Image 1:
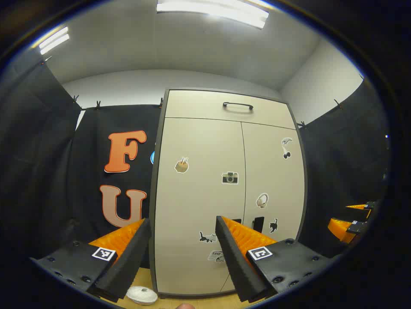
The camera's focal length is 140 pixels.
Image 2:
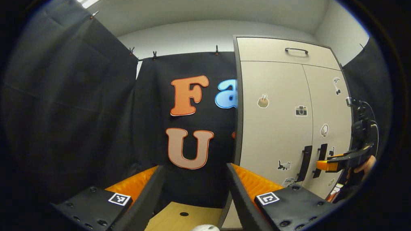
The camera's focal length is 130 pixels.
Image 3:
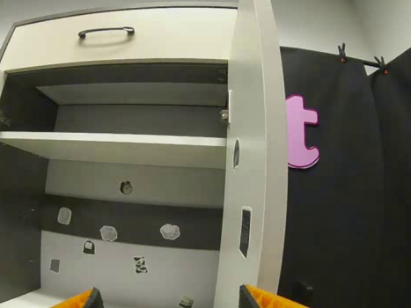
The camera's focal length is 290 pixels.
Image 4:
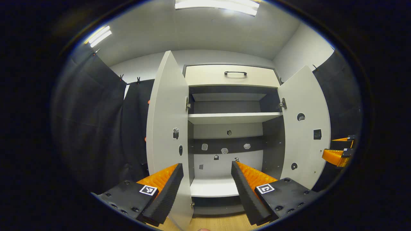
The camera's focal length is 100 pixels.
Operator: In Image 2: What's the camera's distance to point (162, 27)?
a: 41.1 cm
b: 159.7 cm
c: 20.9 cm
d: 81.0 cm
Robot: b
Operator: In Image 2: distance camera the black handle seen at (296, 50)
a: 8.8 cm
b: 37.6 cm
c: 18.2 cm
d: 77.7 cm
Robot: b
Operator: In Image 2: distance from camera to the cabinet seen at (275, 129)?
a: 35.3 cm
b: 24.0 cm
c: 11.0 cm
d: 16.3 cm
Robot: a
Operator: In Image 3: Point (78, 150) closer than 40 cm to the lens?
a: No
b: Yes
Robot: a
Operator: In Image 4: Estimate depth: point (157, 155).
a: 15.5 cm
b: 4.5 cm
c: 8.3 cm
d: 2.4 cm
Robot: a
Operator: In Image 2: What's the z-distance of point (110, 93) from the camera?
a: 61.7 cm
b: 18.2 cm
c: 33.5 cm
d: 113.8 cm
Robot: a
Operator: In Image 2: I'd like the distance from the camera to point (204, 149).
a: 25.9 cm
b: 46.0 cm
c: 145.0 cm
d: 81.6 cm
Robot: d
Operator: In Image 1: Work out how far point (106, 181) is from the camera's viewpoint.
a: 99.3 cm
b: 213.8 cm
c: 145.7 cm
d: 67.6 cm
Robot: d
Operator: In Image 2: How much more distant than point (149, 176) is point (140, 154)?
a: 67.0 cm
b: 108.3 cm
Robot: a
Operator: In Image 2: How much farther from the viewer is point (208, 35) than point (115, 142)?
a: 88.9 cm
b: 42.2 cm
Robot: a
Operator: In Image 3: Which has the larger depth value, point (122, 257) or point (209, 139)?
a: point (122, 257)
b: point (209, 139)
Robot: a
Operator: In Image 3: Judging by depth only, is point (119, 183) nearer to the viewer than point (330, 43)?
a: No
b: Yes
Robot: b
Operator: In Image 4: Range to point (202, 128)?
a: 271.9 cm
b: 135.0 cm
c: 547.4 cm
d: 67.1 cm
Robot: d
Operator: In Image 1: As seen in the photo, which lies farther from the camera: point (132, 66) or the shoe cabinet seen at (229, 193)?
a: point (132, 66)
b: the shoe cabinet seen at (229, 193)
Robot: a
